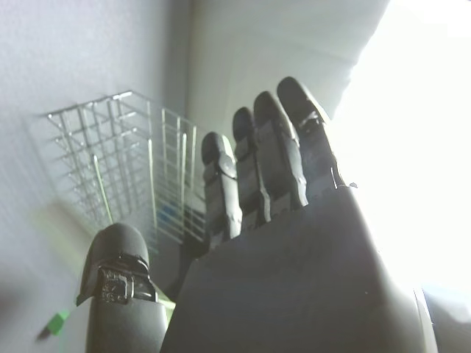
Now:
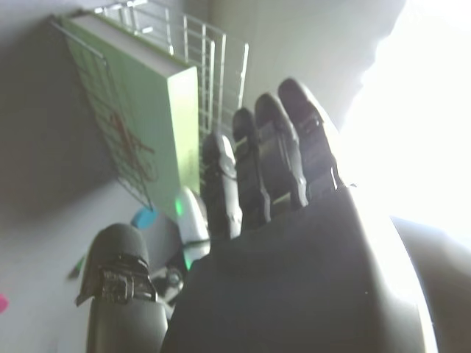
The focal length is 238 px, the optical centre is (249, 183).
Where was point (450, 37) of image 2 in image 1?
[379, 122]
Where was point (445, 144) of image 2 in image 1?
[391, 203]
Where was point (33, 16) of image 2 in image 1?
[33, 114]
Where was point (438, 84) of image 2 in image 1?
[376, 156]
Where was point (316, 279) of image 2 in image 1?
on the gripper
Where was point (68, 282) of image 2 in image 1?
[36, 344]
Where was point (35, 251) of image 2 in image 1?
[6, 314]
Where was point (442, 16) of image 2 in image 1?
[371, 108]
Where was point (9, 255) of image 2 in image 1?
out of view
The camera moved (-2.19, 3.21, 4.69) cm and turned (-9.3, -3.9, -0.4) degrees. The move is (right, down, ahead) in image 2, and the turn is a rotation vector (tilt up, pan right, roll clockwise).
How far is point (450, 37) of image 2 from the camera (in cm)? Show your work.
In image 1: (379, 122)
Lens distortion: too large to triangulate
Depth ≈ 29.0 cm
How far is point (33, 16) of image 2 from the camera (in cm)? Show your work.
In image 1: (33, 114)
Lens distortion: too large to triangulate
Depth ≈ 20.4 cm
